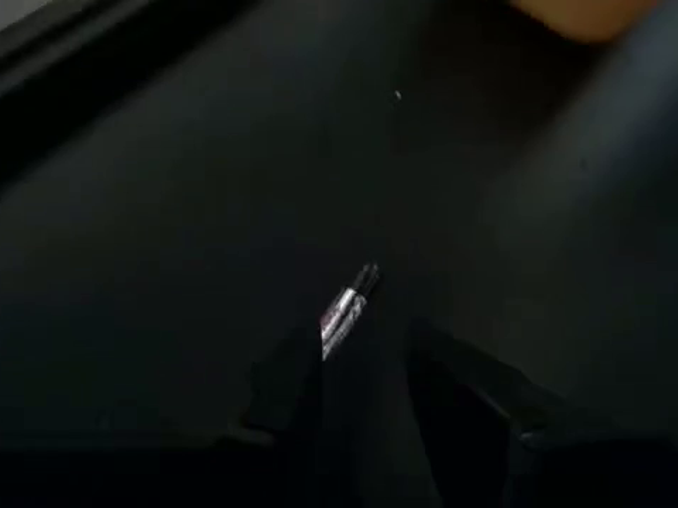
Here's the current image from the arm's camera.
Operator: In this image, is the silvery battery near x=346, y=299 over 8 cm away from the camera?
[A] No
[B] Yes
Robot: [B] Yes
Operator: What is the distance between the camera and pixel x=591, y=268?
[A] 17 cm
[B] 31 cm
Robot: [A] 17 cm
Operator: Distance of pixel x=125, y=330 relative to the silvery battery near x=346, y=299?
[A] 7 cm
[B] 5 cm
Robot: [A] 7 cm
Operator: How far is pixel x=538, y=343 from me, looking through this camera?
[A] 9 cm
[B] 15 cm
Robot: [B] 15 cm
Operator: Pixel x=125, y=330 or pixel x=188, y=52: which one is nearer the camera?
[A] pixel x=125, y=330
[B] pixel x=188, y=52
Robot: [A] pixel x=125, y=330
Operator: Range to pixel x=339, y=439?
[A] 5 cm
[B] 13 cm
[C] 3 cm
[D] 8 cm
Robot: [B] 13 cm
